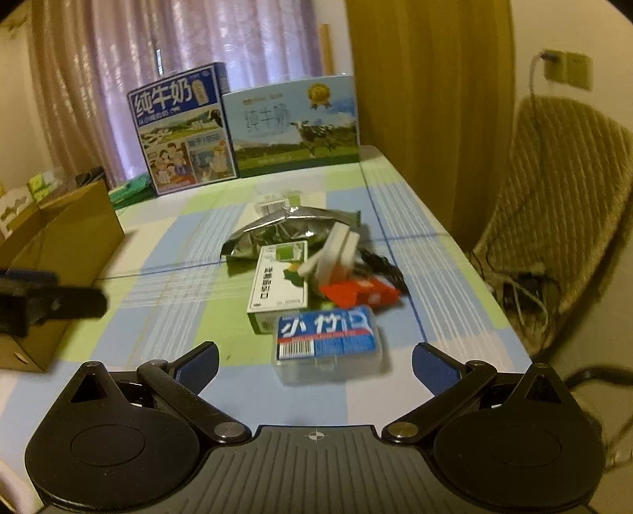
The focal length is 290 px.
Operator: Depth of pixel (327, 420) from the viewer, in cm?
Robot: 20.5 centimeters
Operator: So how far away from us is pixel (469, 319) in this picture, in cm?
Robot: 26.2 centimeters
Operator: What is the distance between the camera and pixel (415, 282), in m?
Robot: 0.314 meters
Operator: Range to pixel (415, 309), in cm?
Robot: 28.4 centimeters
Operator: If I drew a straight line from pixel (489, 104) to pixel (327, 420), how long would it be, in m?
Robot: 0.922 meters
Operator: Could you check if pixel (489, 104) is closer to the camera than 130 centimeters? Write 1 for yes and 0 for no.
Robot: 1
